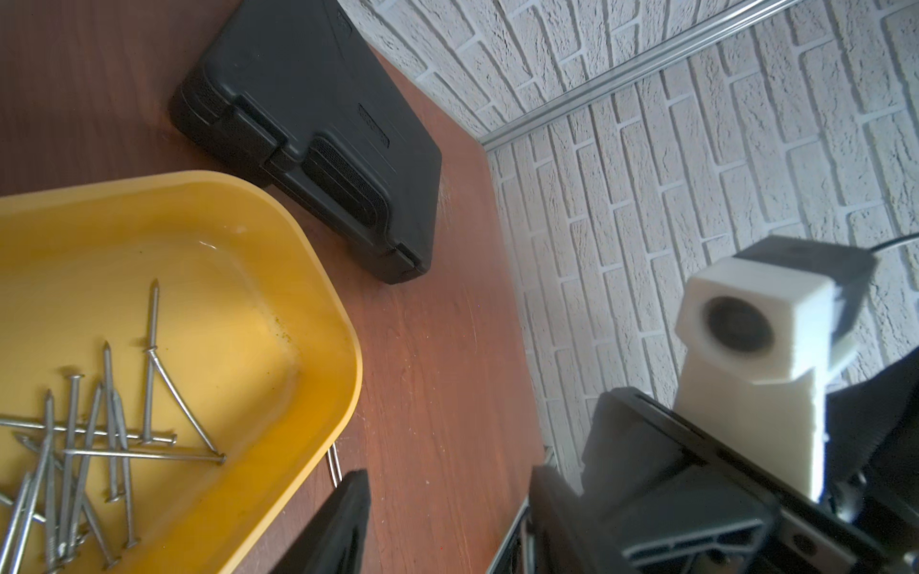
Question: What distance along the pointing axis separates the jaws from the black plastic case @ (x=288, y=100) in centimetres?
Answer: roughly 20.2 centimetres

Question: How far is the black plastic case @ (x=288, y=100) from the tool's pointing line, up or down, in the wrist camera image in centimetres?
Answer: 10.1 centimetres up

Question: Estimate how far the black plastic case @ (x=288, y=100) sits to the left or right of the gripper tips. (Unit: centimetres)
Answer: 11.6 centimetres to the left

